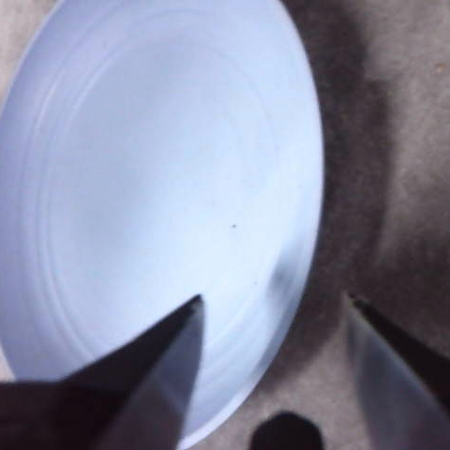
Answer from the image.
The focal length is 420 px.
I'd like to know the vertical offset, gripper frame, from my fingers' line to the plate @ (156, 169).

3 centimetres up

quick check: the plate left or right of the tool tip

left

